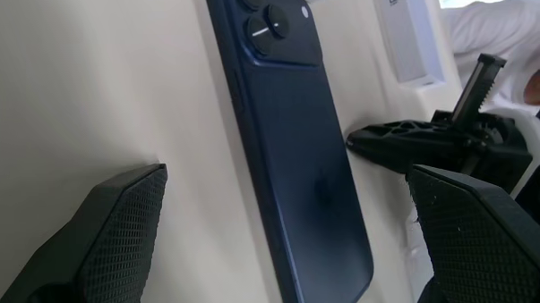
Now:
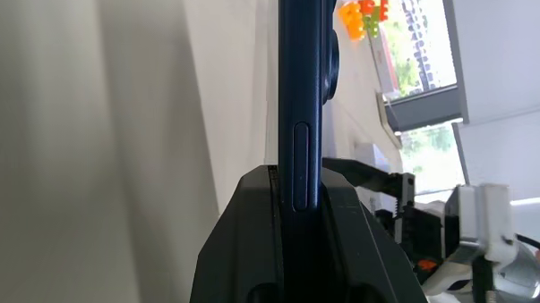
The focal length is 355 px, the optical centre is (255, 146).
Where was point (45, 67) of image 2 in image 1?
out of view
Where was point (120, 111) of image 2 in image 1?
out of view
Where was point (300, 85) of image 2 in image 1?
moved
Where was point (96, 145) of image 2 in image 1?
out of view
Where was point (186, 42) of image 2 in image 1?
out of view
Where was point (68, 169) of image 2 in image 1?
out of view
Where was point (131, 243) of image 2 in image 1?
out of view
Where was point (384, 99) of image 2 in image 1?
out of view
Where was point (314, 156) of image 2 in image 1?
moved
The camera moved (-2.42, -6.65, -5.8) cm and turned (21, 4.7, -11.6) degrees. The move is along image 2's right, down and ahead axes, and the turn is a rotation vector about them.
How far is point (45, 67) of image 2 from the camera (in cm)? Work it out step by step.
In image 1: out of view, so can't triangulate
Estimated depth ~ 10.8 cm
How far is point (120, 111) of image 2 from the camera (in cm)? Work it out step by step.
In image 1: out of view, so can't triangulate
Estimated depth ~ 13.0 cm
